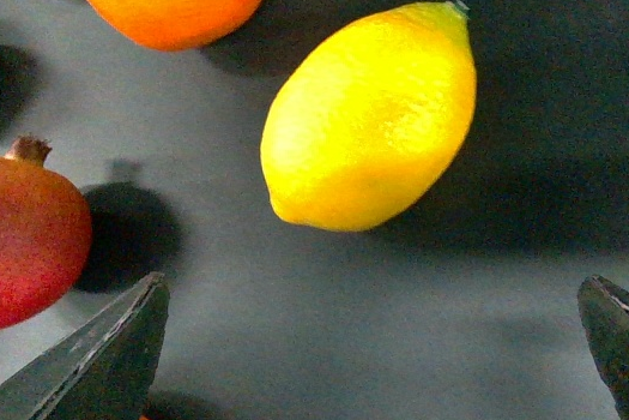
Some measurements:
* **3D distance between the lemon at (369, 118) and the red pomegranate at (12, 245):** 15.4 cm
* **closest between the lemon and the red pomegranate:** the lemon
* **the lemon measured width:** 6.9 cm
